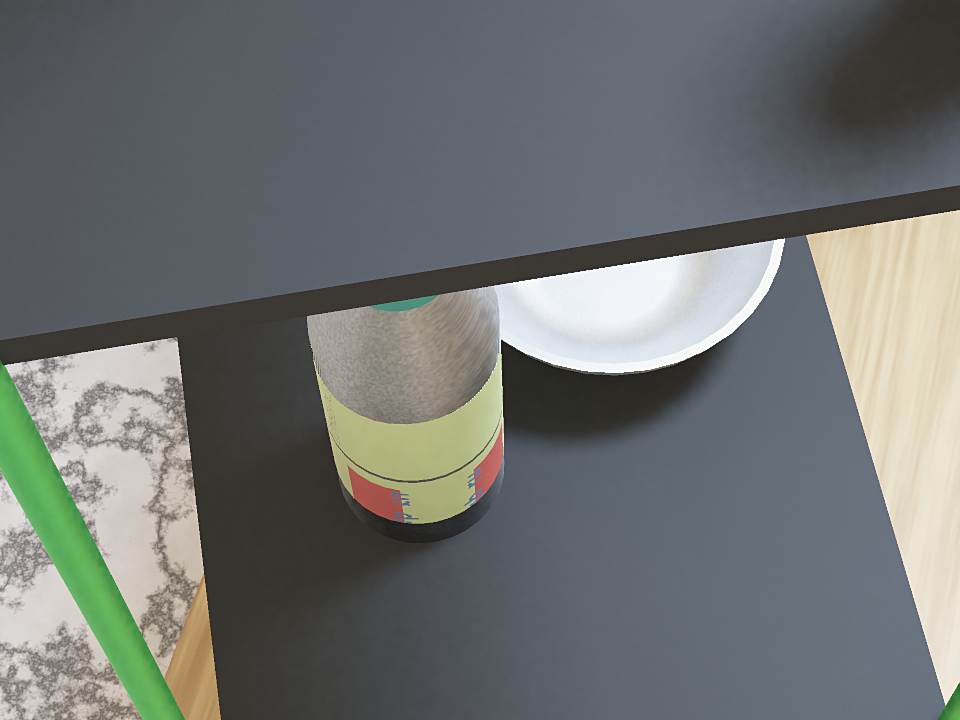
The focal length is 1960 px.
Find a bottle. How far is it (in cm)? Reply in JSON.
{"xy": [415, 410], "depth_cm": 51.1}
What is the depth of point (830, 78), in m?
0.30
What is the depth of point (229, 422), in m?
0.61
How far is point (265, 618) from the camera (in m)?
0.58
